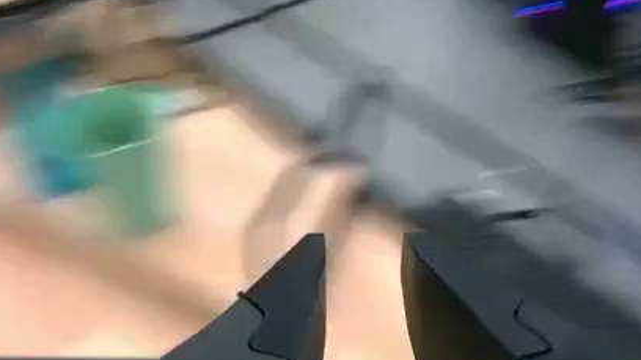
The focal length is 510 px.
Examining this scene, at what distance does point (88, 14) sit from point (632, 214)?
1.784m

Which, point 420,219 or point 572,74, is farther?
point 572,74

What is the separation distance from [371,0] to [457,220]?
92.10 inches

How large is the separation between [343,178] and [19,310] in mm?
334

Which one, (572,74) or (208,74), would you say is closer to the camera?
(208,74)

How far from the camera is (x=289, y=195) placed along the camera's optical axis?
0.519 metres

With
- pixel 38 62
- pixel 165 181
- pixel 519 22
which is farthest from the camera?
pixel 519 22

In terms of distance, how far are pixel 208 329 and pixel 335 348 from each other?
41.6 centimetres

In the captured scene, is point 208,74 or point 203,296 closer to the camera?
point 203,296

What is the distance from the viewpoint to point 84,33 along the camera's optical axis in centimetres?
65.6

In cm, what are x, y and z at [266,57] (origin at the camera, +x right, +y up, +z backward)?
(-24.3, 54.8, -225.1)

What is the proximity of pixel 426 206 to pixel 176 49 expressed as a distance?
395mm

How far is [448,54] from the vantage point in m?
2.362

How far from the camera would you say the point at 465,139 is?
195.3cm

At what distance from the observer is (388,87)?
2.148m

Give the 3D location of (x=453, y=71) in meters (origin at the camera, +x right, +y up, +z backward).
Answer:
(0.593, 0.485, -2.262)

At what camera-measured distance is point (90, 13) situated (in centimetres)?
65.8

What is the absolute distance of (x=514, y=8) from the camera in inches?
106.13

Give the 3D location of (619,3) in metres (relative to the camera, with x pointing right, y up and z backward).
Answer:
(1.282, 0.754, -2.153)

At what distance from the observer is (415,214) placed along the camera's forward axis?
1.802ft

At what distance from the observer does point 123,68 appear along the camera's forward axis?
0.627 meters

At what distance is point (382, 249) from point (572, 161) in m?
1.640

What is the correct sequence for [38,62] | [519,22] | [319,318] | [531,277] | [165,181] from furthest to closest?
1. [519,22]
2. [38,62]
3. [531,277]
4. [165,181]
5. [319,318]
